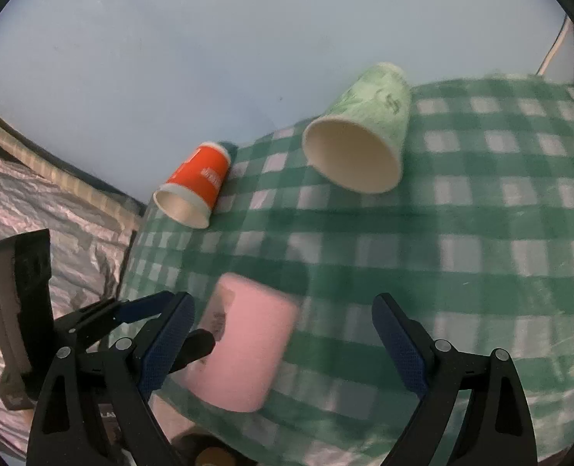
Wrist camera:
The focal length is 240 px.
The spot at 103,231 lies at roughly 53.3cm from the camera.
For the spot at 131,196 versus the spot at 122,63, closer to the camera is the spot at 122,63.
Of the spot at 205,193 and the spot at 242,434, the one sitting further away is the spot at 205,193.
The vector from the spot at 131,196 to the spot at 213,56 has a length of 51.8cm.
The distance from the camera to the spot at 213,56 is 22.0cm.
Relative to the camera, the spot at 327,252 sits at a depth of 20.7cm.
